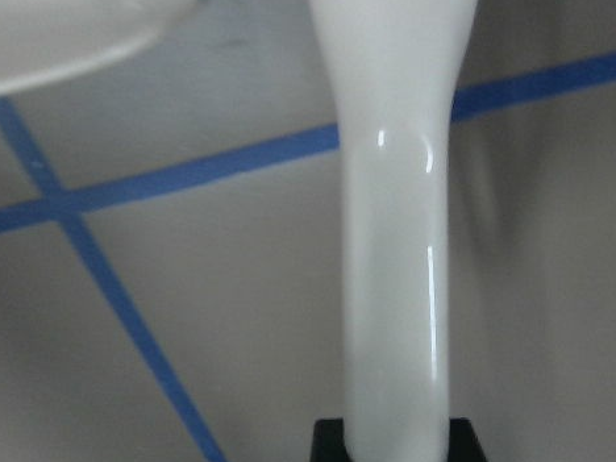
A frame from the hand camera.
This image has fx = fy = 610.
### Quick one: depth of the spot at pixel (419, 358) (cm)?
13.9 centimeters

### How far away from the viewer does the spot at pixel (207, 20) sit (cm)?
19.3 centimeters

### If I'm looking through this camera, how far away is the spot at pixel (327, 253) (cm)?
24.0 centimeters

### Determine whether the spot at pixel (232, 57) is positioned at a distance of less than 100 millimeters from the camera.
No

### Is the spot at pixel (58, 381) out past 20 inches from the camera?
No

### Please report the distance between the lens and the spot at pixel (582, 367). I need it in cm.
26.6 centimeters

